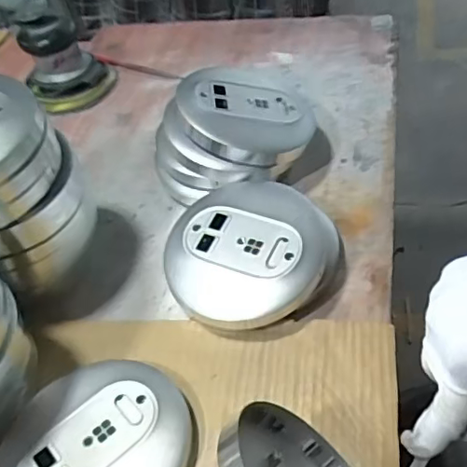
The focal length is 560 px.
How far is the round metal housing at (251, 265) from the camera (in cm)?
47.7
